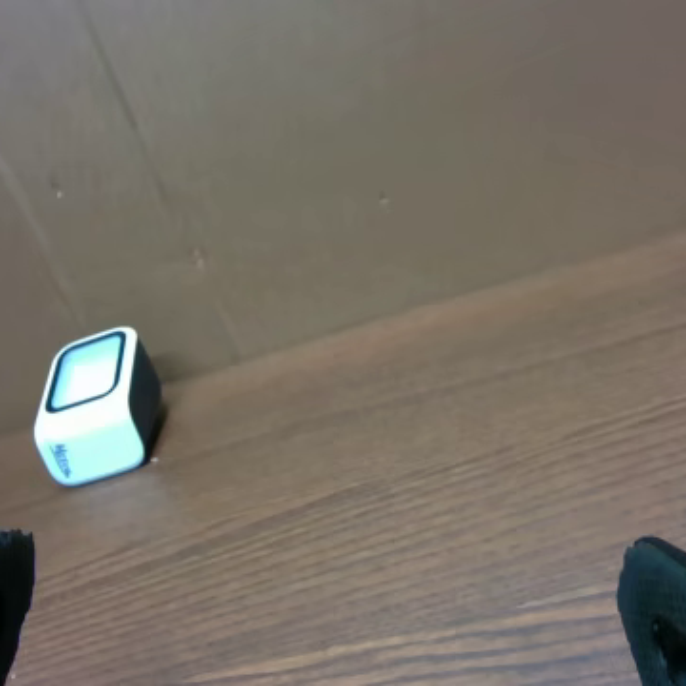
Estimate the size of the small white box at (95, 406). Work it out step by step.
Actual size ≈ 11.2 cm
Opposite edges: (34, 427), (159, 386)
Apparent size = sqrt((159 - 34)^2 + (427 - 386)^2) = 132 px
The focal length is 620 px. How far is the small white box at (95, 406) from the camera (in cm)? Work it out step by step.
Depth = focal length * actual size / apparent size = 620 * 11.2 / 132 = 52.6 cm
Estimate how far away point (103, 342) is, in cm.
57.3
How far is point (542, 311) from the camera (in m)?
0.536
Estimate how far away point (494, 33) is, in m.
0.521
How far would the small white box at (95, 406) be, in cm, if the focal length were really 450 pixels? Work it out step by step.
Depth = focal length * actual size / apparent size = 450 * 11.2 / 132 = 38.2 cm
